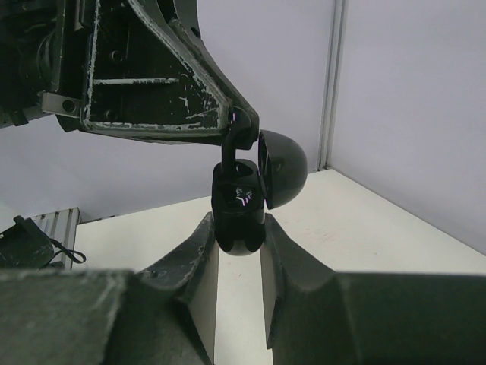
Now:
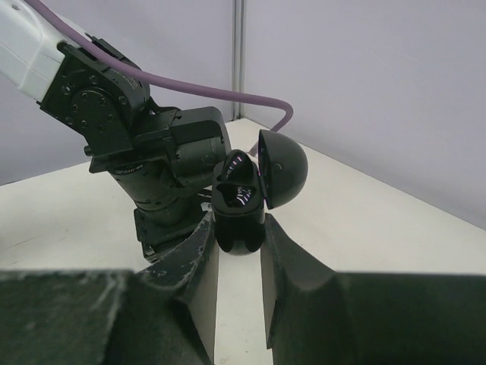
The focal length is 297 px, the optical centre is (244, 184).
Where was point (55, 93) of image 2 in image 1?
moved
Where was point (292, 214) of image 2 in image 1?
hidden
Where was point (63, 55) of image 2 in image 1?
moved
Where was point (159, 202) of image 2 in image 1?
moved
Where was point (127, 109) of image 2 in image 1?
moved
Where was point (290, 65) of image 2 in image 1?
[387, 119]
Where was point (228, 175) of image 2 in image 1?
moved
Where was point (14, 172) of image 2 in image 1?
[115, 206]
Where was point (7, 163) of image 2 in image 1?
[111, 198]
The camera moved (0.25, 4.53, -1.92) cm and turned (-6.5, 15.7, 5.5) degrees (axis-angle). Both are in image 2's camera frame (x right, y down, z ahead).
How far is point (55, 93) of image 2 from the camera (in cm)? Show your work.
In image 1: it moved, so can't triangulate
Depth ~ 23.0 cm
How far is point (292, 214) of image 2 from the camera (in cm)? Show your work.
In image 1: hidden, so can't triangulate
Depth ~ 54.3 cm
